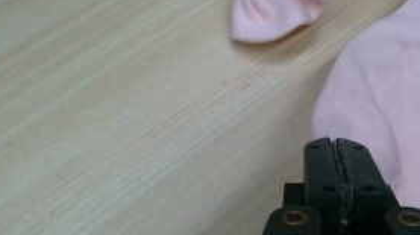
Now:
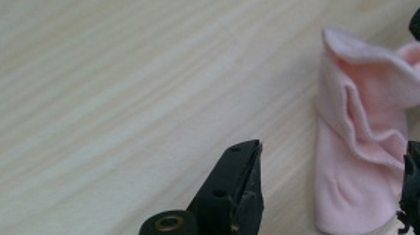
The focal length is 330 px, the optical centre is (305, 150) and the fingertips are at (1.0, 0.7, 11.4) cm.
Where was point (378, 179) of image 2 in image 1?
out of view
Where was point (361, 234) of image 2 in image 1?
[271, 39]
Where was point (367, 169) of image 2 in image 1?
out of view
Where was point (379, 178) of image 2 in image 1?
out of view
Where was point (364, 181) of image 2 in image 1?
out of view
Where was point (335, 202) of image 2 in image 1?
[248, 14]
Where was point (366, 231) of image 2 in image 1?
[275, 36]
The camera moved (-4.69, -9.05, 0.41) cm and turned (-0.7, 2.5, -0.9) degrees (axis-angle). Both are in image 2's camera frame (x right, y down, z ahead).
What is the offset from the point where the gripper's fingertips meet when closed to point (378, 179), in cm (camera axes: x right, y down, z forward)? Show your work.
Same point in image 1: out of view, so can't triangulate
Depth by eye ≈ 15.5 cm
Right of the camera = (x - centre x) · depth / focal length = (378 - 305) · 15.5 / 330 = 3.4 cm
Down from the camera = (y - centre y) · depth / focal length = (179 - 150) · 15.5 / 330 = 1.4 cm
Offset = (right, down, depth) - fingertips = (3.4, 1.4, 15.5) - (1.0, 0.7, 11.4) = (2.4, 0.7, 4.1) cm
Between the fingers? no
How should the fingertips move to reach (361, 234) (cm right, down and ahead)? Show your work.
Same point in image 1: (271, 39)
Lens distortion: small
With the camera's turn undone = (271, 39) rotated by (0.7, -2.5, 0.9) degrees = (258, 33)
Disparity in y = 33 - 234 = -201 px
Pixels from centre = 33 - 150 = -117 px
Depth = (focal length · move down - pixels from centre · move ahead) / disparity = (330 · (-9.05) - (-117) · 0.41) / (-201) = (-2986.5 - (-47.97)) / (-201) = -2938.53 / (-201) = 14.6 cm
Right of the camera = (x - centre x) · depth / focal length = (361 - 305) · 14.6 / 330 = 2.5 cm
Down from the camera = (y - centre y) · depth / focal length = (234 - 150) · 14.6 / 330 = 3.7 cm
Offset = (right, down, depth) - fingertips = (2.5, 3.7, 14.6) - (1.0, 0.7, 11.4) = (1.5, 3.0, 3.2) cm
Between the fingers? no
